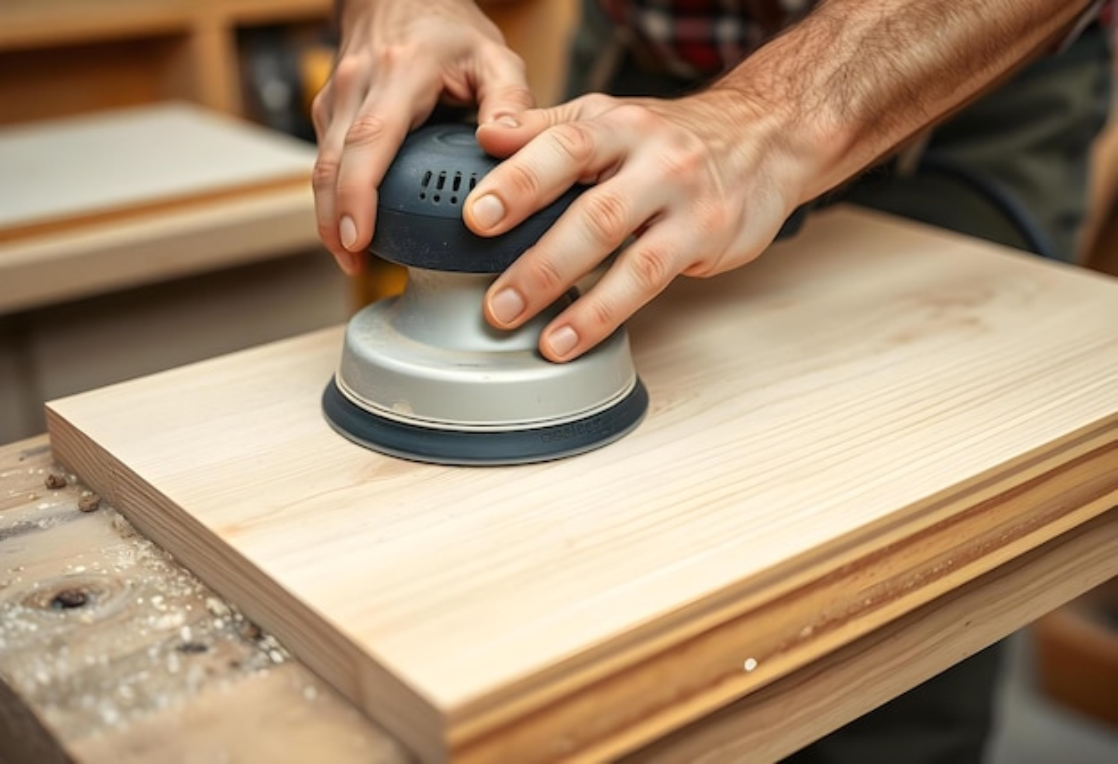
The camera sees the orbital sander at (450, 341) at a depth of 79 centimeters.
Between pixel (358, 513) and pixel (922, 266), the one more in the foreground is pixel (358, 513).
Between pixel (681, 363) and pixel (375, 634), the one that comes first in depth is pixel (375, 634).
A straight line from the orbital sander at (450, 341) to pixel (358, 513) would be 9 centimeters long.
